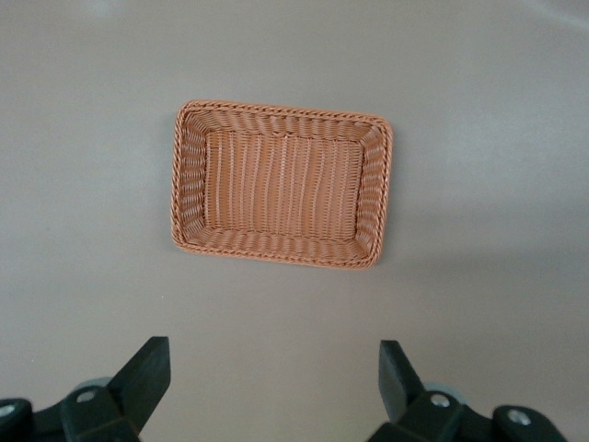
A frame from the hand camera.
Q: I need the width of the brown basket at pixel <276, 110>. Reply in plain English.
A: Maybe 244 millimetres.
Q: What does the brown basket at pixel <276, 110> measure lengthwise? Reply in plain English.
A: It's about 345 millimetres long.
